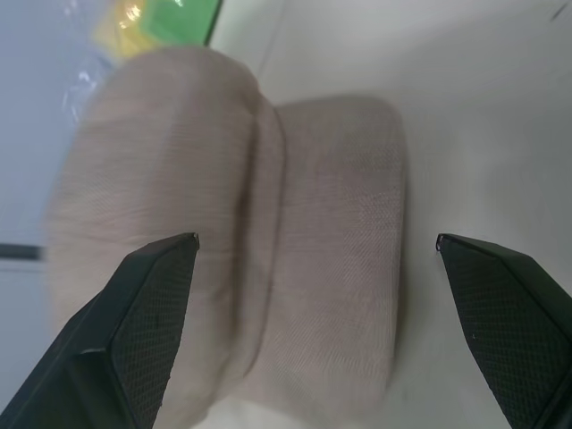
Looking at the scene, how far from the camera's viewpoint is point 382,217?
0.435ft

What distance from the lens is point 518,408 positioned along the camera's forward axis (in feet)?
0.224

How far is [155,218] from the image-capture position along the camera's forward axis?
112 millimetres

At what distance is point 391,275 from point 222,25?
35.0cm

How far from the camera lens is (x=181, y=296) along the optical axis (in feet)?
0.300

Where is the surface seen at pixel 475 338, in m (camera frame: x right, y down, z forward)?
(0.046, 0.030, 0.086)

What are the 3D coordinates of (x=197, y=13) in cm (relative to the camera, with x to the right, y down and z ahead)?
(-8.7, -19.8, 34.2)

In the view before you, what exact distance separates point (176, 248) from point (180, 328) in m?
0.021

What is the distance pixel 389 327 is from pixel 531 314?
6.4 cm

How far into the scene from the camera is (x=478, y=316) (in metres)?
0.085

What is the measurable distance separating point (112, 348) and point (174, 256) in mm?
32

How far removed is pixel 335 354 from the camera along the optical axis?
0.135 meters

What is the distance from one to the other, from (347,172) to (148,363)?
0.103 m

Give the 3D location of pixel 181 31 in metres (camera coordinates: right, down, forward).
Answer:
(-0.104, -0.183, 0.346)

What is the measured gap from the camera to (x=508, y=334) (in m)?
0.073

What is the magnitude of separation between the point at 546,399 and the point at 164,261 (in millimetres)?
79

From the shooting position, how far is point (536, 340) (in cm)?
6.4

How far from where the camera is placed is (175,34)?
0.349 metres
